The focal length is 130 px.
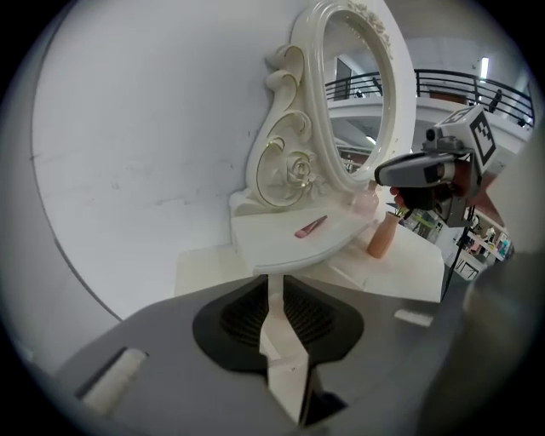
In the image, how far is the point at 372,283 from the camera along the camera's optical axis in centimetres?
24.2

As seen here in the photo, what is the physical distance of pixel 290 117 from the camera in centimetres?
18.8

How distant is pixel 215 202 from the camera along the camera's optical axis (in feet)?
0.781

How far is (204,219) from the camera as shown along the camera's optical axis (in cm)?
24.2

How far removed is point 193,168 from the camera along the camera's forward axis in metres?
0.193

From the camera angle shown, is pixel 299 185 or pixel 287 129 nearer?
pixel 287 129

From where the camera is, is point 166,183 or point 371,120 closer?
point 166,183

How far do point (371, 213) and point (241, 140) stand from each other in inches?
17.52

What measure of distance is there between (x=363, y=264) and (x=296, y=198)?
25.4 cm

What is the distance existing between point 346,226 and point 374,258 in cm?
17.8

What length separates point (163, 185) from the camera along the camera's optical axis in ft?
0.589

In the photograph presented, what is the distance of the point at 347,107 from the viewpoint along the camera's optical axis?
258.1 cm

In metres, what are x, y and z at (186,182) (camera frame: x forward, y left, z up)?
(0.198, 0.155, 0.060)

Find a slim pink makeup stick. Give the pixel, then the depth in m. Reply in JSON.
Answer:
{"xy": [311, 225], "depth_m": 0.234}

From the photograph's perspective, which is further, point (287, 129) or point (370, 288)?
point (370, 288)

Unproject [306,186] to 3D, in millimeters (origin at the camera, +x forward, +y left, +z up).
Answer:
(279, -72, 69)

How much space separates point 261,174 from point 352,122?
4.289 meters

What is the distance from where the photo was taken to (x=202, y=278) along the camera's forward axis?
21.3 centimetres
